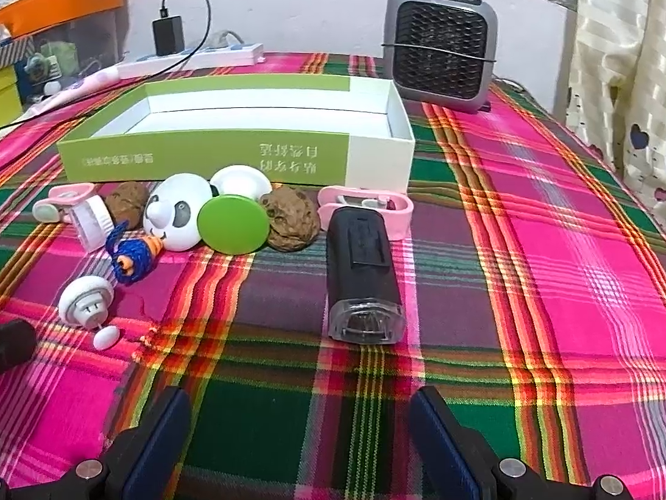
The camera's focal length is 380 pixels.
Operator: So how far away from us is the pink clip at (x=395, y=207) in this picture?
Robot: Close to 18.8 centimeters.
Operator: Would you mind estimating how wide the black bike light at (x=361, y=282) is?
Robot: It measures about 2.5 centimeters.
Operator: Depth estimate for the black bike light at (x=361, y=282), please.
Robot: About 13.2 centimeters from the camera.
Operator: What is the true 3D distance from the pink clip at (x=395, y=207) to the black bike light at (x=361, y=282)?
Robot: Straight line: 7.5 centimeters.
